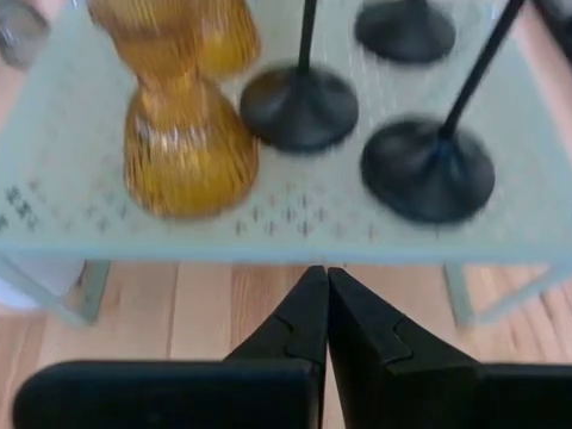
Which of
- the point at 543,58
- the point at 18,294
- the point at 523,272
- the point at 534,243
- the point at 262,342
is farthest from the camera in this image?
the point at 543,58

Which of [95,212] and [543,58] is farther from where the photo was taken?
[543,58]

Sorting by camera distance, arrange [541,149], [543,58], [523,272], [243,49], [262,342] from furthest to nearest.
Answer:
[543,58], [523,272], [243,49], [541,149], [262,342]

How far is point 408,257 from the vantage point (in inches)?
7.10

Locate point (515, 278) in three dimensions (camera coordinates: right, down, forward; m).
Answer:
(0.193, 0.054, 0.320)

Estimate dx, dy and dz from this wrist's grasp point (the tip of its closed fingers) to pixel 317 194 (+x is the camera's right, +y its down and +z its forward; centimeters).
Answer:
(0.3, -2.9, 8.5)

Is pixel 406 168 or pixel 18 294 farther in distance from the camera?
pixel 18 294

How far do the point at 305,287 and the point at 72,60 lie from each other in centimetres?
23.5

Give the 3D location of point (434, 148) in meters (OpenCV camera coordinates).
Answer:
(0.070, -0.031, 0.181)

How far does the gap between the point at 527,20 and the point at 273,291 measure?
497 millimetres

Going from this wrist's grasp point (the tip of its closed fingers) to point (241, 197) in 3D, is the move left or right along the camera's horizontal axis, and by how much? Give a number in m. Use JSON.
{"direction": "left", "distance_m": 0.034}

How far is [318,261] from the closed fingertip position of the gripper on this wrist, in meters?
0.07

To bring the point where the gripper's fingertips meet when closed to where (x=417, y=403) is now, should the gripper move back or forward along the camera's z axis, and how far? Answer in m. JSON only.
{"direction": "back", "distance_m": 0.064}

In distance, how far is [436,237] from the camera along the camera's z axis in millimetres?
183

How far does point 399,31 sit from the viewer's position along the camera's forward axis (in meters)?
0.24

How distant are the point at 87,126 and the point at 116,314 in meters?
0.15

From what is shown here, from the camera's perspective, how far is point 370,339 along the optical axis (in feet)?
0.21

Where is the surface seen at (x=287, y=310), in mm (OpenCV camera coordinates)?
(0, 19, 75)

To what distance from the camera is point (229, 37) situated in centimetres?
22.6

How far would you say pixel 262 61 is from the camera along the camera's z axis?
243 millimetres

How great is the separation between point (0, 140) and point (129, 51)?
12.5 cm

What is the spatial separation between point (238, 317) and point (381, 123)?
0.18 m

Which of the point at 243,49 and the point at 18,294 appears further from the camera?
the point at 18,294

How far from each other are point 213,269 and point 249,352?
264 mm

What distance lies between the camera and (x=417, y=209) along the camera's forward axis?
0.598ft

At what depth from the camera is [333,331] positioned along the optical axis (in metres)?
0.09

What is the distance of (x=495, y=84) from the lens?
0.24 m
